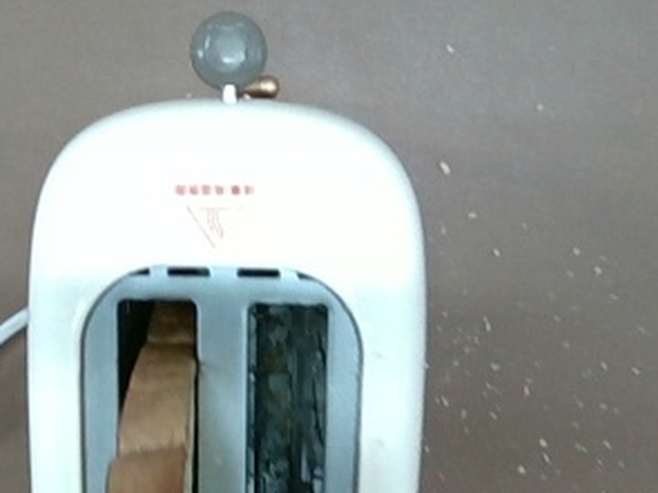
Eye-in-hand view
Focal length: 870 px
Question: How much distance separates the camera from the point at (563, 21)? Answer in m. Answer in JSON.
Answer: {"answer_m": 0.425}

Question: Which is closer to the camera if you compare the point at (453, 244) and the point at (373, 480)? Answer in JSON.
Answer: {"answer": "point at (373, 480)"}

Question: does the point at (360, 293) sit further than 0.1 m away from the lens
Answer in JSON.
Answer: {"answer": true}

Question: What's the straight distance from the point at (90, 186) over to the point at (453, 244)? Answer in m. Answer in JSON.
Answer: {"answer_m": 0.217}

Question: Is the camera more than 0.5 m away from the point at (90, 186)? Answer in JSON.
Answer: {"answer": false}

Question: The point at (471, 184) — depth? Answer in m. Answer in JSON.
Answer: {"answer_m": 0.430}

